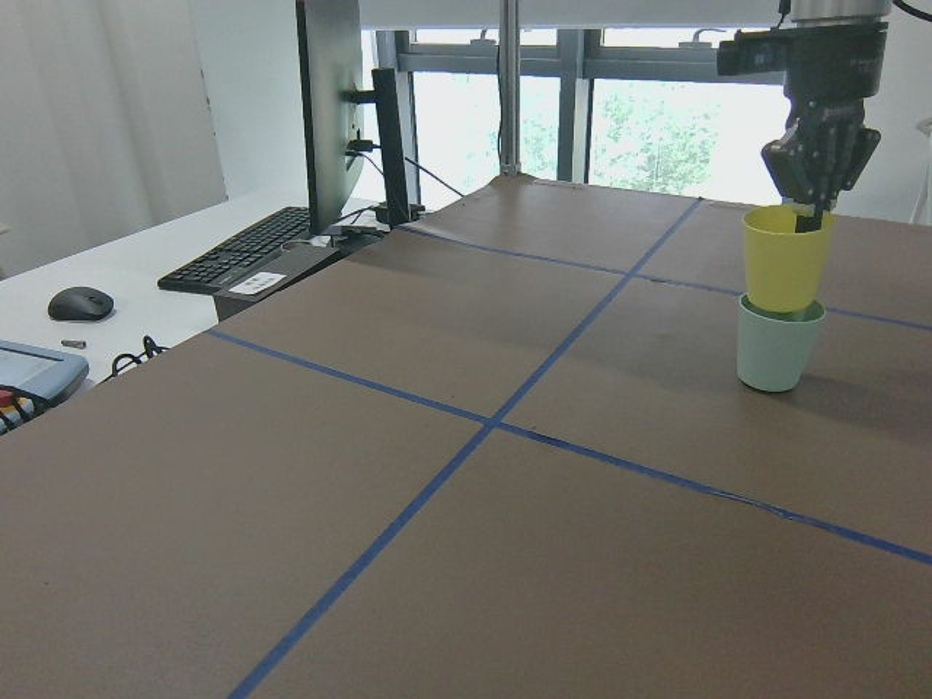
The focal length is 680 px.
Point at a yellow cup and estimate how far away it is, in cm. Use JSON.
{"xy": [784, 261], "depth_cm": 60.7}
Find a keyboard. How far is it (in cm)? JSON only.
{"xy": [248, 251], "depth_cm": 128.2}
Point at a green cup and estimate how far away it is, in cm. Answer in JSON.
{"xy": [775, 341], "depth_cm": 63.3}
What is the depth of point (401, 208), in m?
1.257
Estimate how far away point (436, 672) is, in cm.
41.2
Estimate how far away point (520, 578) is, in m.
0.473
